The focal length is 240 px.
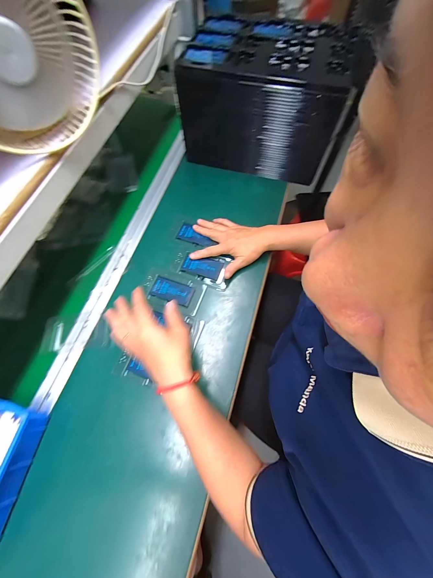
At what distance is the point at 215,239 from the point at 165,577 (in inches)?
21.69

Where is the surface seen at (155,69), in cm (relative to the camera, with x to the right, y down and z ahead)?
(-13.3, -47.5, 51.8)

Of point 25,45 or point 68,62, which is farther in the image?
point 68,62

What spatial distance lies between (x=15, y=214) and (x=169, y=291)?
266 mm

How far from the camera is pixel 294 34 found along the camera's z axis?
48.9 cm

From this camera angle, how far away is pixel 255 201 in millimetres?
617

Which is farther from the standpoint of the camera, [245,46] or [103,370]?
[245,46]

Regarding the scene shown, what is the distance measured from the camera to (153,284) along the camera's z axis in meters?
0.50

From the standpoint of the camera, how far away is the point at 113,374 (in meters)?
0.44

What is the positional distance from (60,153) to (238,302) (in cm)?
38.0

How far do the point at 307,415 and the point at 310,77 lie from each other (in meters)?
0.59

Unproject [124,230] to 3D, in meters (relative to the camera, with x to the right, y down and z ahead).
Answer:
(-0.219, -0.140, 0.568)

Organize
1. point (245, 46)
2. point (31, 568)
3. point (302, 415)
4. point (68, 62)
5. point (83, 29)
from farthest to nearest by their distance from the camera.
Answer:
point (245, 46) → point (31, 568) → point (68, 62) → point (83, 29) → point (302, 415)

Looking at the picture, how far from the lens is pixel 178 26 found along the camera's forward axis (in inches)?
21.42

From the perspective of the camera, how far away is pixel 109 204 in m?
0.60

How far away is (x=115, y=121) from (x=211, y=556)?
140.6cm

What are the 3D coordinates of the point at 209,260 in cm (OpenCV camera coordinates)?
(-1.6, -6.2, 51.9)

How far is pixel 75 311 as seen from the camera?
48.9 centimetres

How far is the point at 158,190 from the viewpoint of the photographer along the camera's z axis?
24.41 inches

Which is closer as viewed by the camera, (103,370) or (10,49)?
(10,49)

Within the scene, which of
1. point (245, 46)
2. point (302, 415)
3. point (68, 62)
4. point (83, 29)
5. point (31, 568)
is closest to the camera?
point (302, 415)

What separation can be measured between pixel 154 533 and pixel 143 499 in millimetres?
44

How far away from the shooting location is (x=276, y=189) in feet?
1.98
